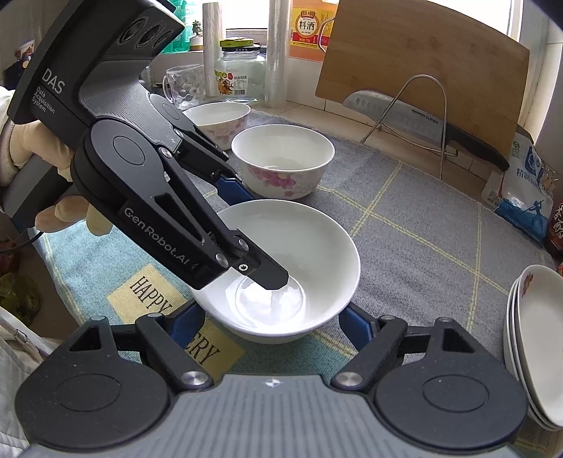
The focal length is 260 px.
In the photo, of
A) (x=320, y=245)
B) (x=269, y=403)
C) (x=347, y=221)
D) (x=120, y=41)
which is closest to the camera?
(x=269, y=403)

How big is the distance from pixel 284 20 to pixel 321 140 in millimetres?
316

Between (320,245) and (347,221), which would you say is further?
(347,221)

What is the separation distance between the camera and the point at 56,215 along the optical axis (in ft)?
0.401

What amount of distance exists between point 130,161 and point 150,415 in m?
0.092

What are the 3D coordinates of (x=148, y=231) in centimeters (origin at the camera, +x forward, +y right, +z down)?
(9.4, -4.8, -0.4)

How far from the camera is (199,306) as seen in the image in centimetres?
12.4

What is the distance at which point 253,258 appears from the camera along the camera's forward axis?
138 millimetres

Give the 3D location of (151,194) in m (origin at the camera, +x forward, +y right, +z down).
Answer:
(0.093, -0.047, -0.018)

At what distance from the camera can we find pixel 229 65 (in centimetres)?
44.6

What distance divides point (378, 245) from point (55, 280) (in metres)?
0.338

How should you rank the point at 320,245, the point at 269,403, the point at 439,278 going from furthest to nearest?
the point at 439,278, the point at 320,245, the point at 269,403

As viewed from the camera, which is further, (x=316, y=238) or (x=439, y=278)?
(x=439, y=278)

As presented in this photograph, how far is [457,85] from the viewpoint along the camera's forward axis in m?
0.282

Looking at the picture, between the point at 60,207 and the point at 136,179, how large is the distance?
0.079 metres

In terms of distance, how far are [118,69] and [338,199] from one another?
252 millimetres

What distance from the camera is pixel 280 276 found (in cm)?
14.8

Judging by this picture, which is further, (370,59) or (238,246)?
(370,59)

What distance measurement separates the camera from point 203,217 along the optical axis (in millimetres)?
119

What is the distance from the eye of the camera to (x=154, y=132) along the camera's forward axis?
0.125 meters

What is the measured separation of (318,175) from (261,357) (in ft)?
0.577

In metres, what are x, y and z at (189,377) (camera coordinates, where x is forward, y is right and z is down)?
(0.056, -0.020, 0.033)

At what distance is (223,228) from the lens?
0.412 feet
